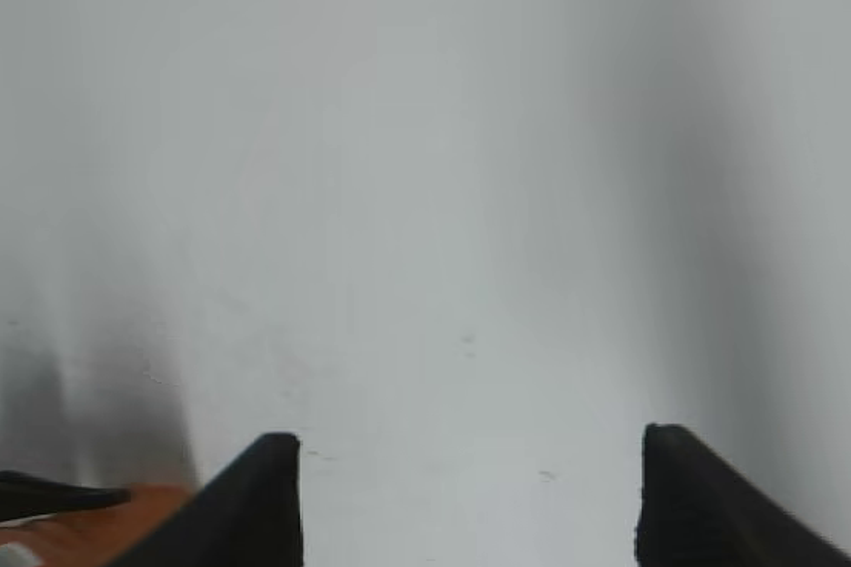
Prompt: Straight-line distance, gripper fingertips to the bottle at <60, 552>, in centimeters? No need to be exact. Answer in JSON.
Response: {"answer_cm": 30}

